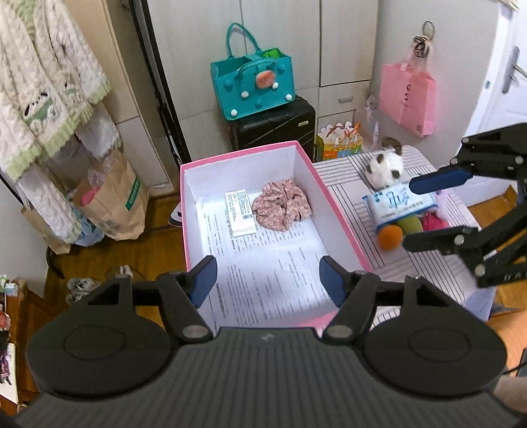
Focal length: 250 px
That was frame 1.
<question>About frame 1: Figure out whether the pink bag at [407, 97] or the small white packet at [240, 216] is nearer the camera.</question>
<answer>The small white packet is closer to the camera.</answer>
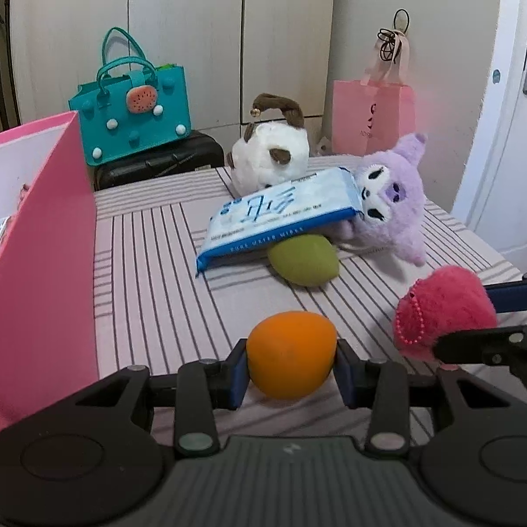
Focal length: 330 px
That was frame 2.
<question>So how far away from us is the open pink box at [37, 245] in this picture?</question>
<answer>I'd estimate 0.111 metres.</answer>
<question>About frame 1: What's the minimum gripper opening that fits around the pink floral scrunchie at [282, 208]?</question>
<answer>roughly 0.096 metres</answer>
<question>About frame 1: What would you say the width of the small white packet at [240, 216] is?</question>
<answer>About 0.041 metres, judging by the image.</answer>
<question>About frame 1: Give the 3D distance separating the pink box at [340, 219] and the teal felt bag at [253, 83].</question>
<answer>Around 0.688 metres.</answer>
